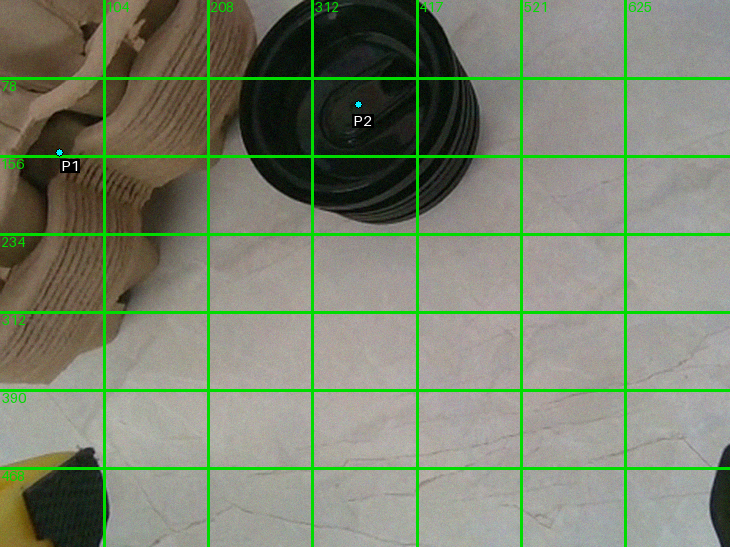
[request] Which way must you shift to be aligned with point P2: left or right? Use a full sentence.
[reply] To grasp point P2, the jaws have to slide left.
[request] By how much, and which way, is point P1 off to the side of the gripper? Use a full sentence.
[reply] The TCP must translate sideways to align with point P1, by 14.0 cm left.
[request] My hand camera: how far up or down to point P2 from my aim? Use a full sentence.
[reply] According to the wrist camera, point P2 sits relative to the claw's center line at 1.3 cm up.
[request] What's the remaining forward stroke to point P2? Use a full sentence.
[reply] The forward offset of point P2 from the gripper's fingertips along the gripper's axis is 18.6 cm.
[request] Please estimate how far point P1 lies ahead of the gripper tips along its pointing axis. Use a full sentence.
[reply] The fingertips would draw level with point P1 after a forward move of 17.4 cm.
